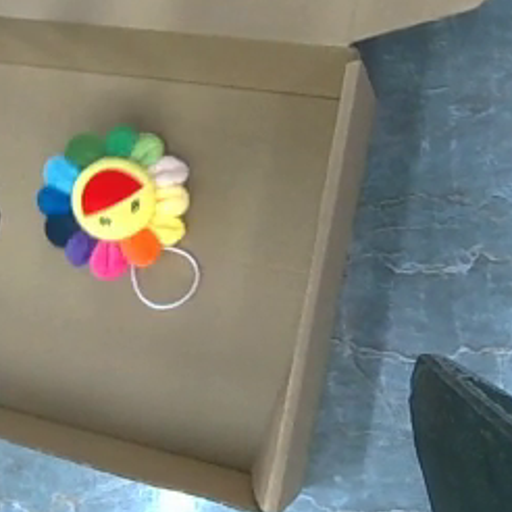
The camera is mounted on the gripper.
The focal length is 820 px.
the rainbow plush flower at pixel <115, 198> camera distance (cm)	37.7
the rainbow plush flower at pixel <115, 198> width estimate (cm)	6.6
